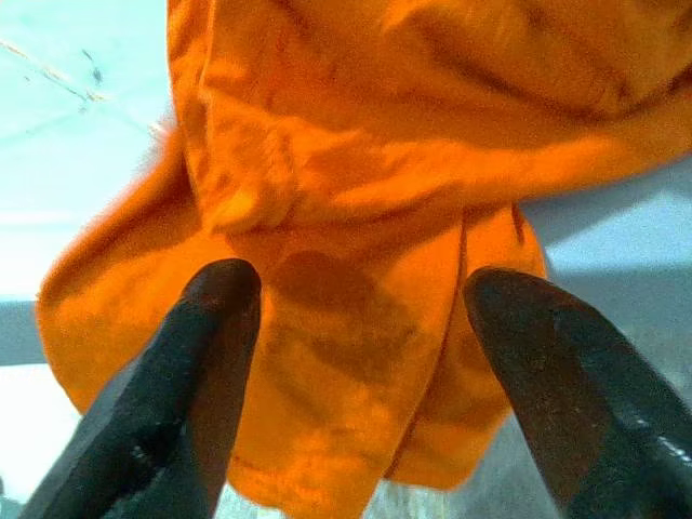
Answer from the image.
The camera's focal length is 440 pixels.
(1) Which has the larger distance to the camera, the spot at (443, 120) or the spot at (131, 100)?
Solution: The spot at (131, 100).
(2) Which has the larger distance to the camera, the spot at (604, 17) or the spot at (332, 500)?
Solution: The spot at (332, 500).
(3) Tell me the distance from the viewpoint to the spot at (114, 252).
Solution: 5.2 inches.
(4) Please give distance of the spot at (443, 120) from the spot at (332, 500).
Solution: 4.5 inches.
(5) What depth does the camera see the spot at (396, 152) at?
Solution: 4.6 inches.
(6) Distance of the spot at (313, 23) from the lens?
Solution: 4.2 inches.
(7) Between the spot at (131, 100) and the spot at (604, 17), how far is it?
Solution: 7.0 inches.
